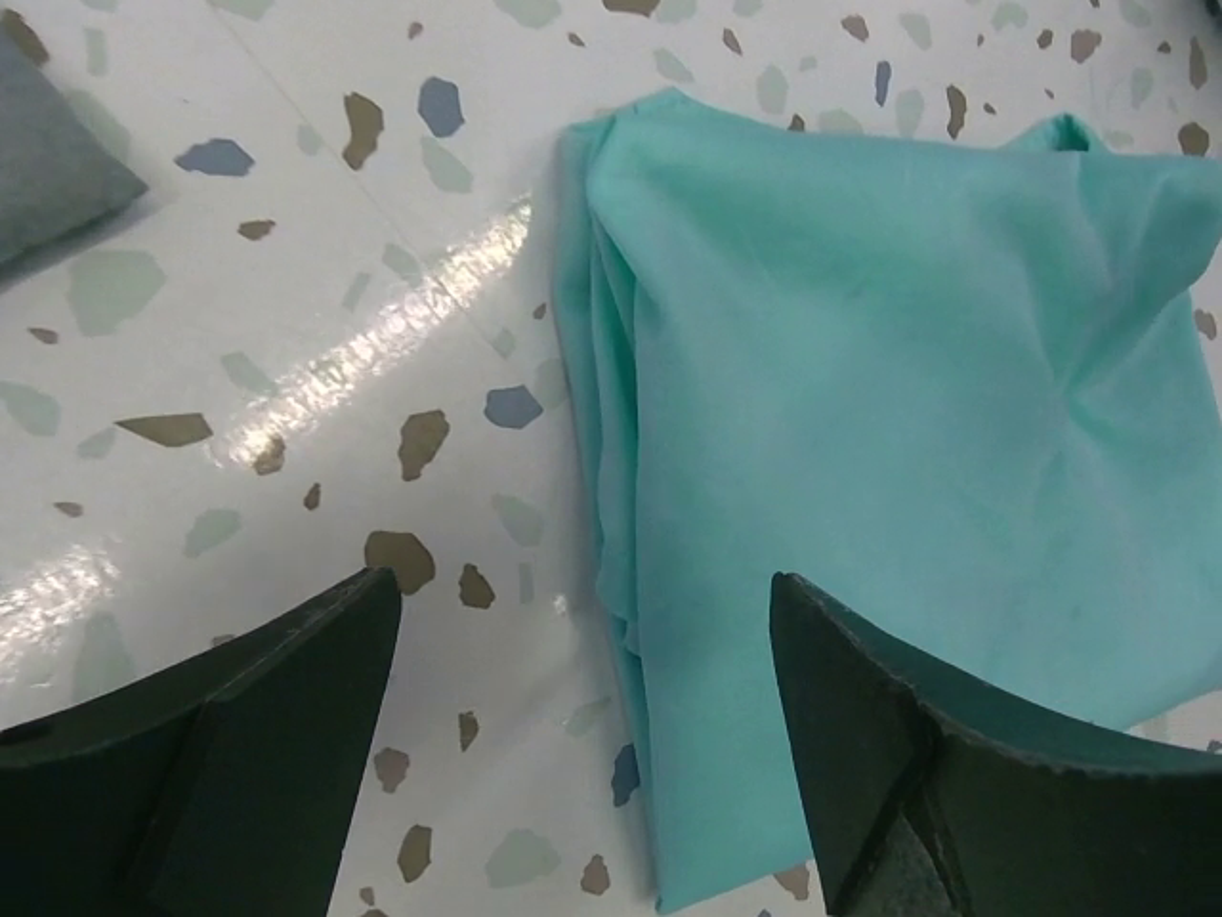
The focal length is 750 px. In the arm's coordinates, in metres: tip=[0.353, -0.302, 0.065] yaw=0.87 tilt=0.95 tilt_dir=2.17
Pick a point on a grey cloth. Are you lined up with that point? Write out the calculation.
Grey cloth: at (62, 182)
Spot straight below the gripper: (517, 567)
Error right in the picture ≈ -0.101 m
Error up in the picture ≈ 0.081 m
Picture right, in the arm's axes = (cos(yaw), sin(yaw)) = (cos(0.87), sin(0.87)) = (0.645, 0.764)
Picture up, in the arm's axes = (-sin(yaw), cos(yaw)) = (-0.764, 0.645)
Move = error right × picture right + error up × picture up = -0.101 × (0.645, 0.764) + 0.081 × (-0.764, 0.645) = (-0.127, -0.025) m
Goal = tip + move = (0.353, -0.302) + (-0.127, -0.025) = (0.226, -0.327) m
Length of the move = √((-0.127)² + (-0.025)²) = 0.129 m
Lined up (within 0.02 m)? 0.129 ≥ 0.02, so no
